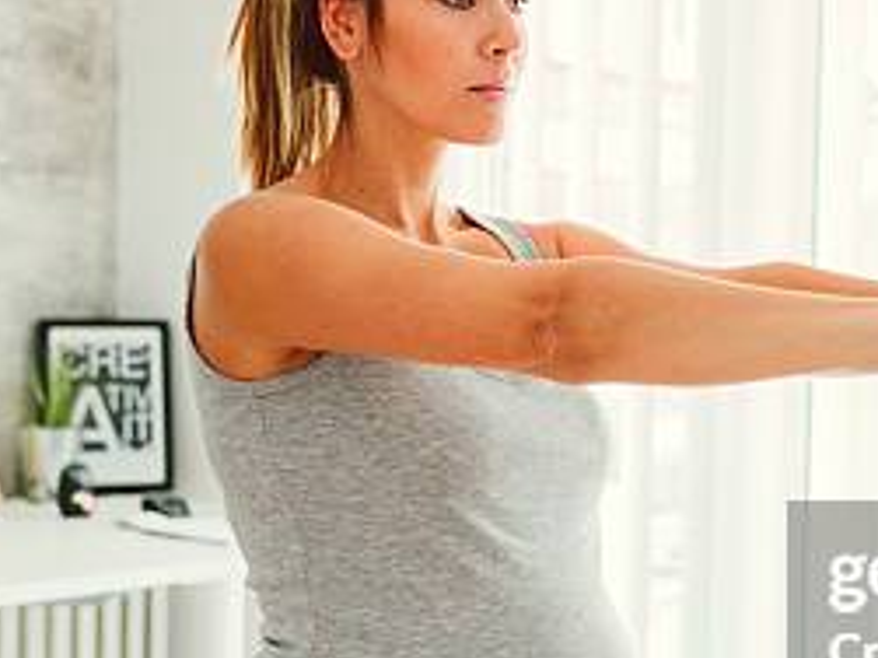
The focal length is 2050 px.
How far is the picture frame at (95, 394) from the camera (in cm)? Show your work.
Endpoints: (103, 317), (103, 494)
Actual size ≈ 30.3 cm
Apparent size = 494 - 317 = 177 px
Depth = focal length · actual size / apparent size = 2050 · 30.3 / 177 = 350.9 cm
